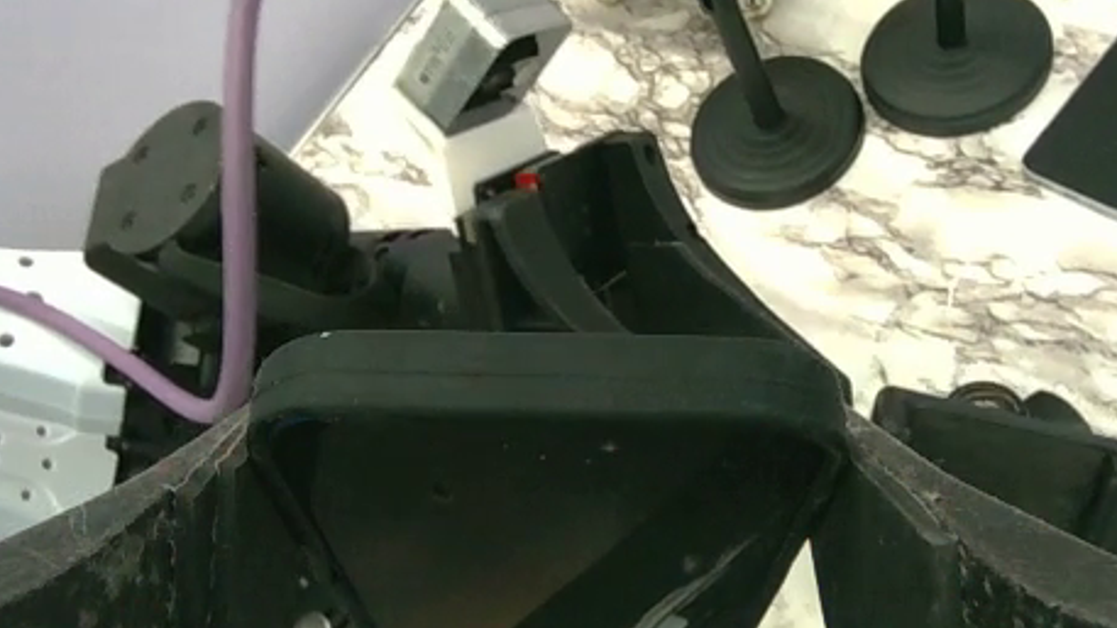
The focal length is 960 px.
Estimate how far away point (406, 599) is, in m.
0.145
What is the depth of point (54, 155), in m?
0.724
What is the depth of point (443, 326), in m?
0.316
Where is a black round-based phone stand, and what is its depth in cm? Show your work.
Location: (756, 167)
Opposite edges: (695, 170), (859, 99)
Apparent span = √((859 - 695)² + (170 - 99)²) = 179 px
True span ≈ 11.1 cm
Distance = focal length × true span / apparent span = 960 × 11.1 / 179 = 59.5 cm
